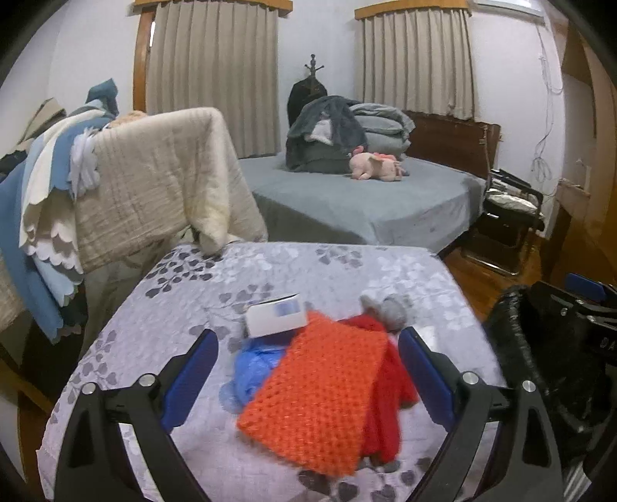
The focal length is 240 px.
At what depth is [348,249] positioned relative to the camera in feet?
1.477

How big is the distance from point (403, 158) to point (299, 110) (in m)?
1.683

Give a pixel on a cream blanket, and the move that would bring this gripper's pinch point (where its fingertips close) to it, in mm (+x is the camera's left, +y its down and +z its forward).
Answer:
(154, 185), offset (312, -192, 255)

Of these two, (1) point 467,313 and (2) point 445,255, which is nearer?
(1) point 467,313

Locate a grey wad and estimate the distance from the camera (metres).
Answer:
[387, 309], 0.260 metres

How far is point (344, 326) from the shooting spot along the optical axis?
0.761 feet

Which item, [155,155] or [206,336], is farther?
[155,155]

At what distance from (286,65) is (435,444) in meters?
3.229

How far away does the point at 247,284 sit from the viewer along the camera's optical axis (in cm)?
36.9

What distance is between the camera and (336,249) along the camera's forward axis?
447mm

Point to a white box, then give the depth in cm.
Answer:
(276, 315), 20.7 cm

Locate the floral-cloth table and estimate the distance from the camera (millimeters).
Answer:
(328, 266), 408 millimeters

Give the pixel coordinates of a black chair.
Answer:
(508, 224)

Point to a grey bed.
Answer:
[366,201]

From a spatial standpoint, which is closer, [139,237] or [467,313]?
[467,313]

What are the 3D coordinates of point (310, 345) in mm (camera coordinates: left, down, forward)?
(-2, 75, 210)

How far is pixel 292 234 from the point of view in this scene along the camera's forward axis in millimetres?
930

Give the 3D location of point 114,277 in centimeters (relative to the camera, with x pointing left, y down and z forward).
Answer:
(131.2, 9.2, 120.1)

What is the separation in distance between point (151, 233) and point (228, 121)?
221.3 cm

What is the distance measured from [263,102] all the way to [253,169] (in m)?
1.336

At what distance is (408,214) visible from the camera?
0.834m

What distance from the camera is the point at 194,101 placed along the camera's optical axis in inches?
67.10

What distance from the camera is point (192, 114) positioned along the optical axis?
36.9cm
